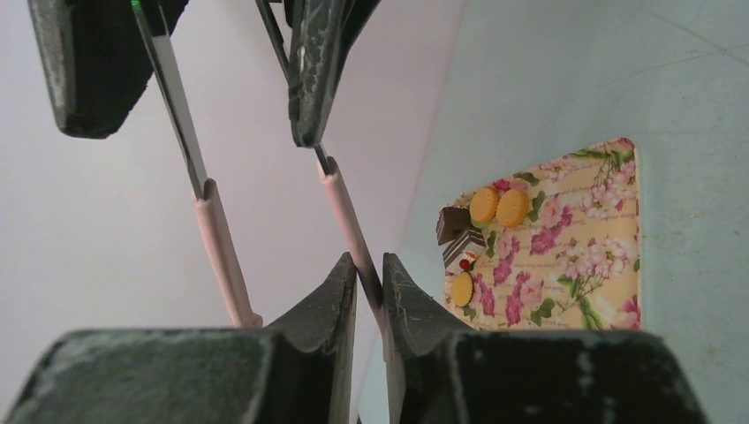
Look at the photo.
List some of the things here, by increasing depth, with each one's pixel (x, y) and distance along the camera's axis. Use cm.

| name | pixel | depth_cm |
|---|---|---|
| floral placemat | [573, 261] | 37.2 |
| yellow round cookie | [512, 208] | 45.7 |
| yellow round cookie | [483, 205] | 50.2 |
| chocolate cake slice | [470, 244] | 50.3 |
| yellow round cookie | [463, 283] | 53.0 |
| brown chocolate cube | [452, 221] | 53.2 |

